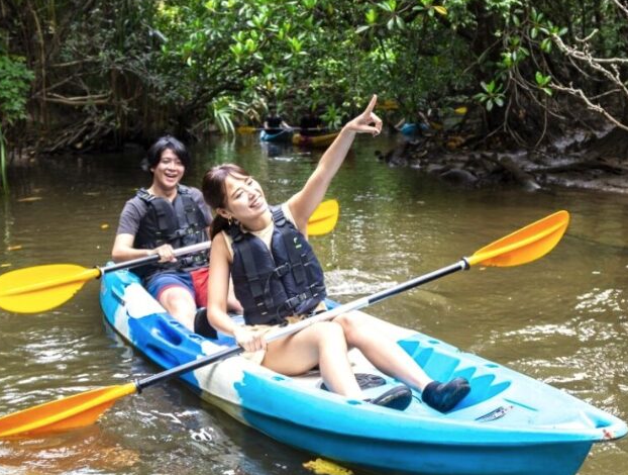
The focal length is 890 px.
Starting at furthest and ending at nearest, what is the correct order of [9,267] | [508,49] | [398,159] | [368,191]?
[398,159] > [368,191] > [508,49] > [9,267]

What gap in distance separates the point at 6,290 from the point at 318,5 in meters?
4.80

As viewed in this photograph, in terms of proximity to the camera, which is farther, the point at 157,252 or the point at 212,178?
the point at 157,252

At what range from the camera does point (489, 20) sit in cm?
937

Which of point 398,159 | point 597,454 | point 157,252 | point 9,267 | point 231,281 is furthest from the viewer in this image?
point 398,159

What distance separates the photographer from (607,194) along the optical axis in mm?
9233

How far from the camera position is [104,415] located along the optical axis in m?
3.79

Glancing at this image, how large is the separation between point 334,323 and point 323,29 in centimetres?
594

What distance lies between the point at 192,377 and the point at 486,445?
5.47ft

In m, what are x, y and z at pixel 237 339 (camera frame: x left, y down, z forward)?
(0.28, 0.37, 3.30)

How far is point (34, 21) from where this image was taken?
12144 mm

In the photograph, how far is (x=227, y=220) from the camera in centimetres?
350

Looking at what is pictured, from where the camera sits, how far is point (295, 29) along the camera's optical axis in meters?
8.42

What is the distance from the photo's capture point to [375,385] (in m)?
3.38

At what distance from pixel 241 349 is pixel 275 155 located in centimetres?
1312

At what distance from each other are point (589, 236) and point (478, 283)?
1.76m

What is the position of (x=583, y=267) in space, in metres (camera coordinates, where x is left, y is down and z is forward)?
(-1.86, 0.21, 6.10)

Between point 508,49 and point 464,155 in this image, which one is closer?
point 508,49

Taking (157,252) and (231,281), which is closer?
(231,281)

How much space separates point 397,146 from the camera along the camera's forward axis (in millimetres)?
14402

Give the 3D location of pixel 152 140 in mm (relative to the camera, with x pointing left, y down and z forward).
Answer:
(2809, -1689, 15628)

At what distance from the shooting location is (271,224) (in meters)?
3.52

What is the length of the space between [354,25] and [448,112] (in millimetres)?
4374
